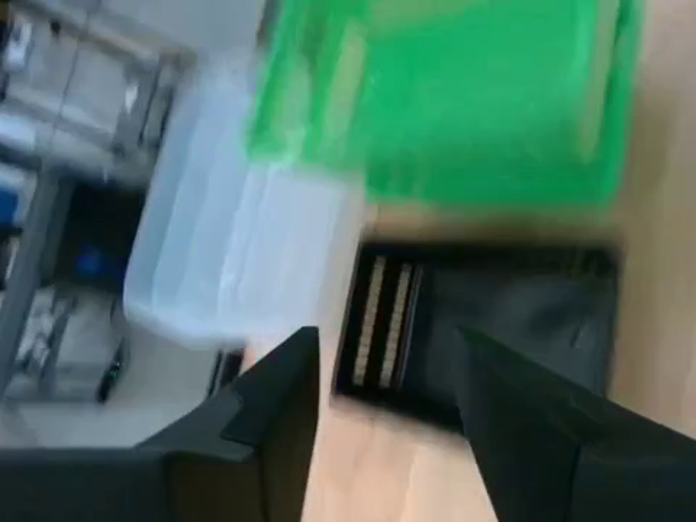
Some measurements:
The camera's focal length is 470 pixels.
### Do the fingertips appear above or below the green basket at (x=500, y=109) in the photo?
below

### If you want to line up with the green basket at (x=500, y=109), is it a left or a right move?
right

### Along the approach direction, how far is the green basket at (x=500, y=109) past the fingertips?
0.121 metres

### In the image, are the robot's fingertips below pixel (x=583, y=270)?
yes

